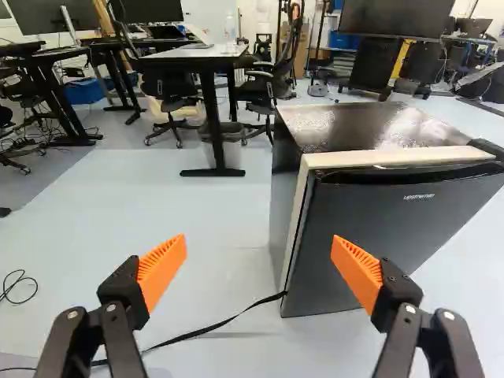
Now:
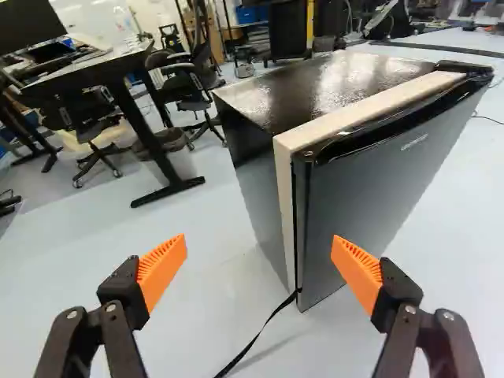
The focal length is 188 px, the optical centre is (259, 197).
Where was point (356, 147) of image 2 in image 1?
[359, 181]
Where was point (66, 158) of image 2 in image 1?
[146, 119]
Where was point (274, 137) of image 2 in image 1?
[303, 154]
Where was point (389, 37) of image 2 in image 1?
[480, 98]
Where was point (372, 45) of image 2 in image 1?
[458, 101]
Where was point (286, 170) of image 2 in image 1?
[303, 182]
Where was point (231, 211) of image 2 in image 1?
[256, 208]
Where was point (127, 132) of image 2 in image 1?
[199, 114]
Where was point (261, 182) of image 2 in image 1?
[286, 187]
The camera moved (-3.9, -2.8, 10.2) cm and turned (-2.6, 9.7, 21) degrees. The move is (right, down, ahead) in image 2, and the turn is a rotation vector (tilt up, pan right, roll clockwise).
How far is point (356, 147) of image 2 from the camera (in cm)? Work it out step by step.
In image 1: (359, 181)
Lens distortion: small
Without the rotation = (359, 181) rotated by (2.6, -9.7, -21) degrees = (310, 147)
Parallax in x = 310 - 356 = -46 px
Pixels from centre = 310 - 259 = 51 px
Depth = (focal length · move right - pixels from centre · move ahead) / parallax = (188 · (-3.9) - 51 · 10.2) / (-46) = (-733.2 - 520.2) / (-46) = -1253.4 / (-46) = 27.2 cm
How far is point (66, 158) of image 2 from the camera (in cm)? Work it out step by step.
In image 1: (146, 119)
Lens distortion: too large to triangulate
Estimated depth ≈ 222.1 cm
